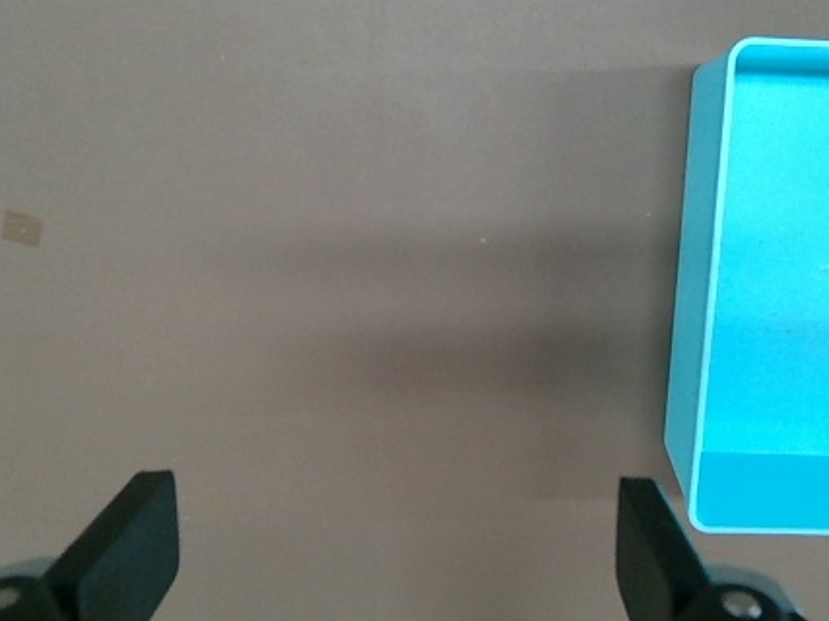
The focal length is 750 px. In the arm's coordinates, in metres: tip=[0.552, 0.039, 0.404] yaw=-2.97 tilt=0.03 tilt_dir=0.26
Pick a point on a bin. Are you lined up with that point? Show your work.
Bin: pixel (682, 338)
Going straight down, the gripper lands at: (447, 237)
Error right in the image ≈ 0.169 m
Error up in the image ≈ -0.073 m
Image right, in the arm's axes = (cos(yaw), sin(yaw)) = (cos(-2.97), sin(-2.97)) = (-0.985, -0.171)
Image up, in the arm's axes = (-sin(yaw), cos(yaw)) = (0.171, -0.985)
Move = error right × image right + error up × image up = 0.169 × (-0.985, -0.171) + (-0.073) × (0.171, -0.985) = (-0.179, 0.043) m
Goal = tip + move = (0.552, 0.039) + (-0.179, 0.043) = (0.373, 0.082) m
Length of the move = √((-0.179)² + 0.043²) = 0.184 m
Lined up (within 0.02 m)? 0.184 ≥ 0.02, so no
